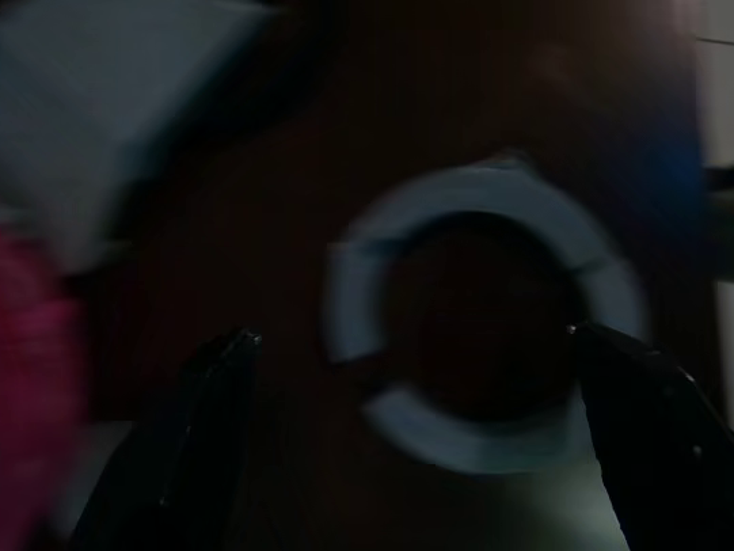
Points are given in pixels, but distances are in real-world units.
point-to-point distance point (x=561, y=137)–point (x=527, y=546): 9.5 centimetres
point (x=103, y=164) camera range: 12.4 centimetres
point (x=685, y=339) → point (x=97, y=111) length: 14.2 centimetres
point (x=97, y=111) range from camera: 12.3 centimetres
point (x=693, y=219) depth: 12.7 centimetres
range to point (x=448, y=247): 13.3 centimetres
measured depth of point (x=561, y=137): 12.9 centimetres
dist point (x=103, y=164) to point (x=448, y=247): 8.2 centimetres
